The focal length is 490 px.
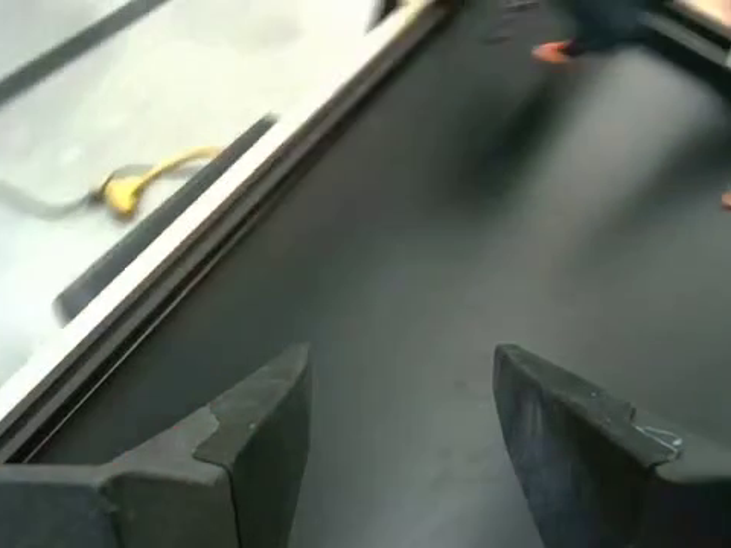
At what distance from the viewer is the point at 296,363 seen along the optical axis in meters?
0.095

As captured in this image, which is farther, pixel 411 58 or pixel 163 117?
pixel 163 117

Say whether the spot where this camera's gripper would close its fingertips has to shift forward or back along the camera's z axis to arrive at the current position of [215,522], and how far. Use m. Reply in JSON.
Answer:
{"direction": "back", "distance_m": 0.057}

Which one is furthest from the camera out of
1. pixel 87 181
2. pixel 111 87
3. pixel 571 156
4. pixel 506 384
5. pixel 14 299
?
pixel 111 87

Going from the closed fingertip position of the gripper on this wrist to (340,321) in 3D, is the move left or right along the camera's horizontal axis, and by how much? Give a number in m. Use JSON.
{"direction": "left", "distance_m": 0.027}

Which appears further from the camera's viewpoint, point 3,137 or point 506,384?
point 3,137

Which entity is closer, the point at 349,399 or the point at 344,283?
the point at 349,399

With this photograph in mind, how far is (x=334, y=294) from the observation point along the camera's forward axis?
357 millimetres

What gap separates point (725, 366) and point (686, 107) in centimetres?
28.3

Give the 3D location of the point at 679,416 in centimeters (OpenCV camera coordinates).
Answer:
(23.2, 10.5, 36.3)

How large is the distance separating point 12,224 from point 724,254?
4.632 feet

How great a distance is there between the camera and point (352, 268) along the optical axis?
368mm

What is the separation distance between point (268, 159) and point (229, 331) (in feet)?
0.444

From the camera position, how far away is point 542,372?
0.090 m

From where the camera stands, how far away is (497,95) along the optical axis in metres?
0.475

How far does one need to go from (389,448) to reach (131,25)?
169.7 centimetres

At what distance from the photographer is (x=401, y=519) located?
0.986 feet

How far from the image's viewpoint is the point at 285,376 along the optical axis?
0.283ft

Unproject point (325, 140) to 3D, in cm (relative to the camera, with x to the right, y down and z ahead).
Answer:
(-3.4, -11.1, 41.1)

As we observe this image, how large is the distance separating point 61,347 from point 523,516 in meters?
0.307

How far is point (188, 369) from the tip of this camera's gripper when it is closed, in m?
0.245

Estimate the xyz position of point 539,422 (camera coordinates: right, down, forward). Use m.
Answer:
(0.030, 0.025, 0.084)

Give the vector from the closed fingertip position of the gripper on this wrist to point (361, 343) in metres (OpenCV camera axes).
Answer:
(-0.012, 0.028, 0.235)

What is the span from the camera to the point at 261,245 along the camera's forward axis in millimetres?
363

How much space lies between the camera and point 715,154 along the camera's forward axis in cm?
49.3

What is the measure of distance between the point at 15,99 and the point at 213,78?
54.5 centimetres

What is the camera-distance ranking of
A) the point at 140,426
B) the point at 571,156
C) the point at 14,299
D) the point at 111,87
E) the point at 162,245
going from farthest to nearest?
the point at 111,87 > the point at 14,299 > the point at 571,156 > the point at 162,245 > the point at 140,426
